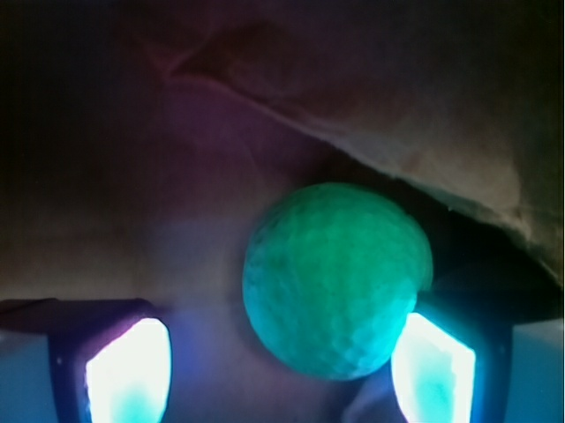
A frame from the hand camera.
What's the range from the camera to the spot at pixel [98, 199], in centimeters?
about 9.1 cm

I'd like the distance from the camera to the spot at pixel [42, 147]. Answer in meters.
about 0.090 m

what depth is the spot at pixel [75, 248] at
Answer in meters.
about 0.091 m

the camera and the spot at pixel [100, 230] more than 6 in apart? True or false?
false

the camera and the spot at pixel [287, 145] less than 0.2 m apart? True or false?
true

